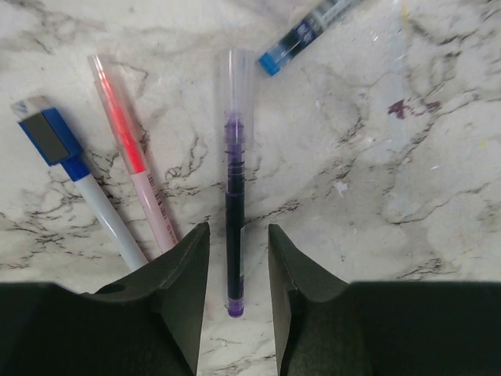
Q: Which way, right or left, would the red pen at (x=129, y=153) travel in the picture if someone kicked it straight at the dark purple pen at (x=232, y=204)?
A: Right
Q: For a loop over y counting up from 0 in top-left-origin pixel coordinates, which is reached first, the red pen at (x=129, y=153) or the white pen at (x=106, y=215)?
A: The red pen
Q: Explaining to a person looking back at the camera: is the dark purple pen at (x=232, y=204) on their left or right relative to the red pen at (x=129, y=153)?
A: Left
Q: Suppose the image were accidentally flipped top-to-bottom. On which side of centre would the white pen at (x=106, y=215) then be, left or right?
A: Left
